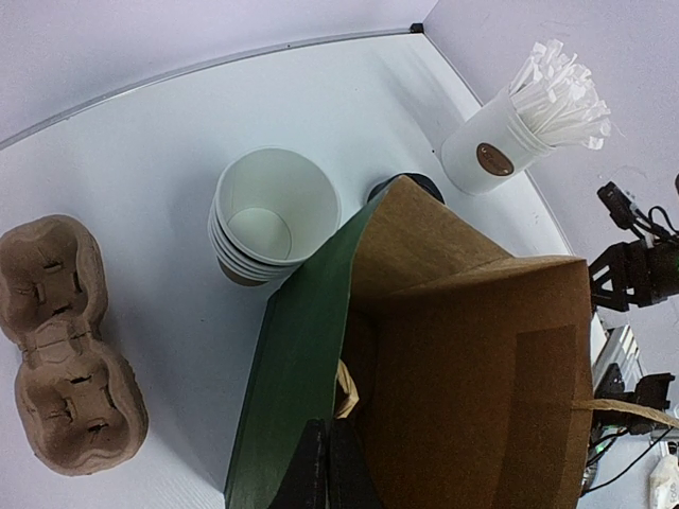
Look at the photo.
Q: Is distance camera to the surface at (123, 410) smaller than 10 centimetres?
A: No.
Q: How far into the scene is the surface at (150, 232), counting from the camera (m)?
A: 0.340
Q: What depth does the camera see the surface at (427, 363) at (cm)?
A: 25.1
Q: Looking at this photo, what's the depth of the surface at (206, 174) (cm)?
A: 37.9
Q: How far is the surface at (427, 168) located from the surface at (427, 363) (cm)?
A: 31.9
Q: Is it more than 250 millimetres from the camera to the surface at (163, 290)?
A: Yes.
